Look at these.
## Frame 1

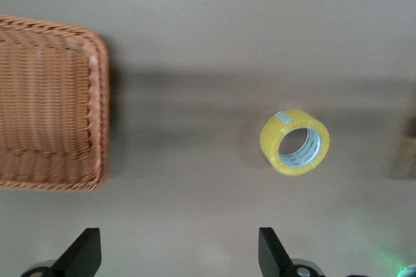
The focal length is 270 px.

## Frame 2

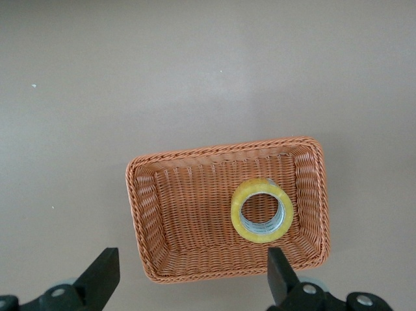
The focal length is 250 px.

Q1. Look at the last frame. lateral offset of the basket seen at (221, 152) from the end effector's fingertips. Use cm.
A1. right 2.9

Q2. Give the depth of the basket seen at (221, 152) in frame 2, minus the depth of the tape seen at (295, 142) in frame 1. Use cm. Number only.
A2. -7.3

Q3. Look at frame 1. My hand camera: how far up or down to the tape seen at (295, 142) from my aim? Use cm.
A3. up 1.4

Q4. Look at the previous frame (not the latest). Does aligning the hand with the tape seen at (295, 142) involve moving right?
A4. yes

